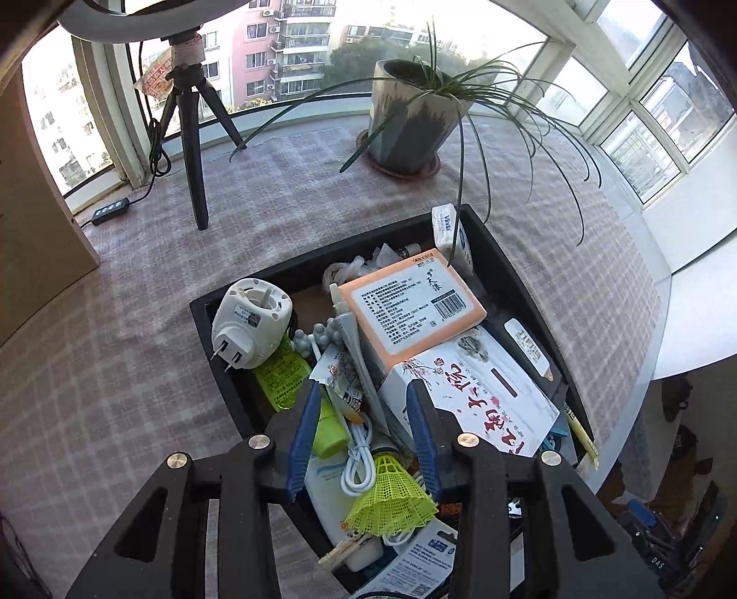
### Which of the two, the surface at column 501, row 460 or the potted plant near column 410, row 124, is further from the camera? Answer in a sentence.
Comparing how far the surface at column 501, row 460 and the potted plant near column 410, row 124 are from the camera, the farther is the potted plant near column 410, row 124.

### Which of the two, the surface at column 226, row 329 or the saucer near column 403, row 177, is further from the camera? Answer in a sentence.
Comparing how far the surface at column 226, row 329 and the saucer near column 403, row 177 are from the camera, the farther is the saucer near column 403, row 177.

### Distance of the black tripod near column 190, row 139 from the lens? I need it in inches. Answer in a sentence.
The z-distance from the camera to the black tripod near column 190, row 139 is 8.1 in.

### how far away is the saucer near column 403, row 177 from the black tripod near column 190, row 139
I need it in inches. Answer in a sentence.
A straight line from the black tripod near column 190, row 139 to the saucer near column 403, row 177 would be 10.8 in long.

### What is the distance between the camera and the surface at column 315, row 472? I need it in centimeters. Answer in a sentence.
The surface at column 315, row 472 is at a depth of 18.4 cm.

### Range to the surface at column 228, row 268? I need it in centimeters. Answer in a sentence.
The surface at column 228, row 268 is at a depth of 26.9 cm.

